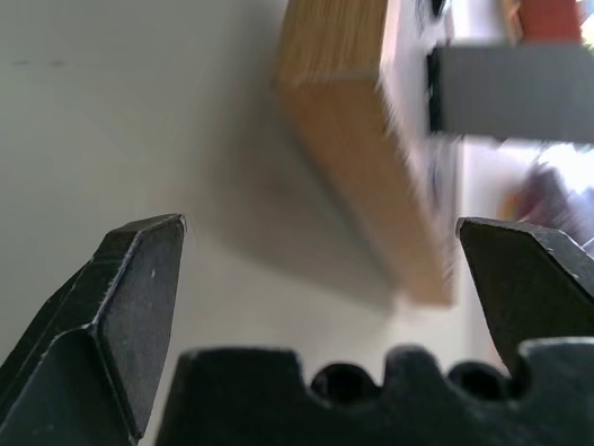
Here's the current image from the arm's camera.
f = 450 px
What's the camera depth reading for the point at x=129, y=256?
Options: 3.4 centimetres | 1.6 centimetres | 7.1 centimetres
7.1 centimetres
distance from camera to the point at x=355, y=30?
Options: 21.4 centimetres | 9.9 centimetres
9.9 centimetres
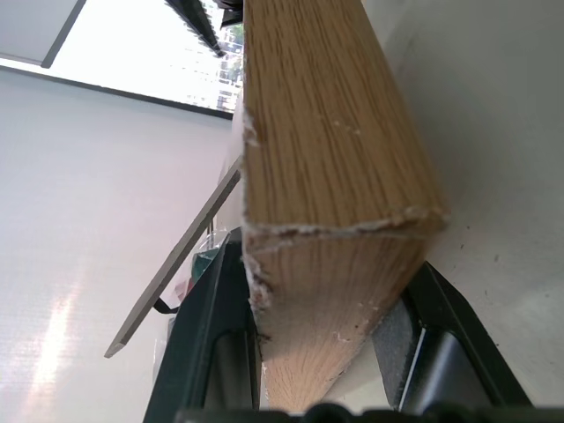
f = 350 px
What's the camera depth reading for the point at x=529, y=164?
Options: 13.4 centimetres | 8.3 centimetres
8.3 centimetres
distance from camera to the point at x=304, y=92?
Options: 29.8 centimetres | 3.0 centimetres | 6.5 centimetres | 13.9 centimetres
6.5 centimetres
